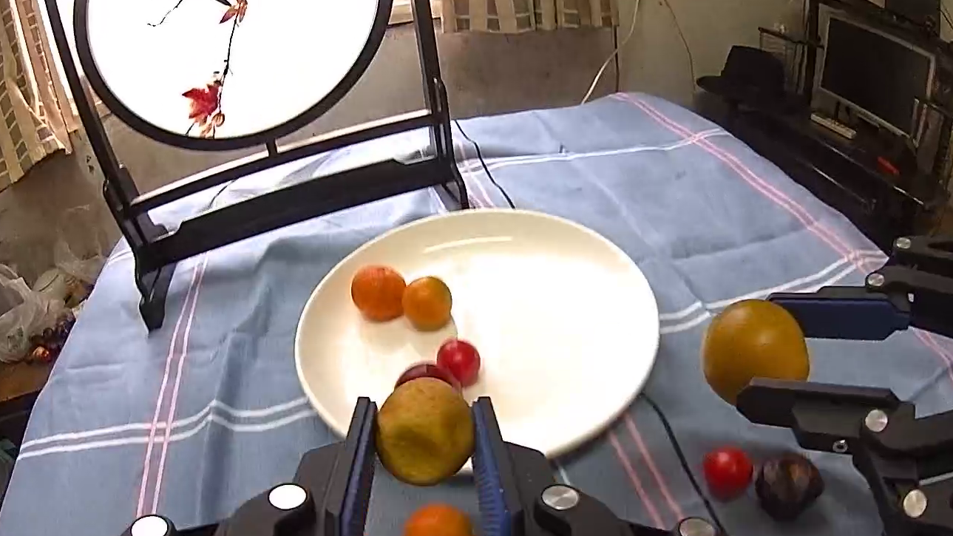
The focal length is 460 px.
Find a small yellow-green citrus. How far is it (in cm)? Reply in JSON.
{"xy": [424, 441], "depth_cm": 10.5}
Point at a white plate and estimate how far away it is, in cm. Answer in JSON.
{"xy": [576, 331], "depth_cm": 31.5}
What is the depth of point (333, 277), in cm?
36.8
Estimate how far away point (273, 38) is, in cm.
34.9
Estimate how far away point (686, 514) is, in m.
0.204
